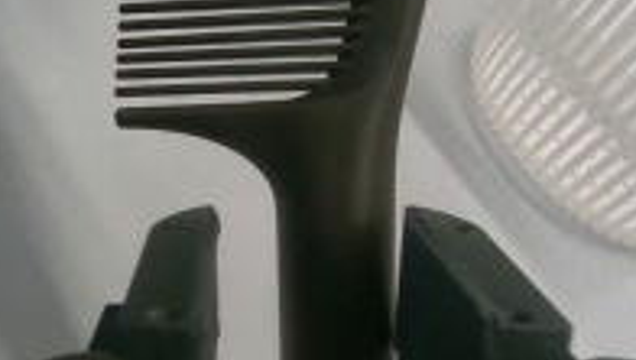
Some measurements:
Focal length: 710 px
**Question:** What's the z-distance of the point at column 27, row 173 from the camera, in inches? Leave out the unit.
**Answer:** 8.0

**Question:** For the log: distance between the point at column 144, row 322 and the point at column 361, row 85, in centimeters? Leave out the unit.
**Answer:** 4.0

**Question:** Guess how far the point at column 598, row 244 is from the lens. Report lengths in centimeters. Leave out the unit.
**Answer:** 28.2

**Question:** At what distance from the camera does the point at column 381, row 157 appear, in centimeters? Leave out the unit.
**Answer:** 9.2

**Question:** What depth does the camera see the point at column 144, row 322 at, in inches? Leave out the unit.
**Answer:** 2.9

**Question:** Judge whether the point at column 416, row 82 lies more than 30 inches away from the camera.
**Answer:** No

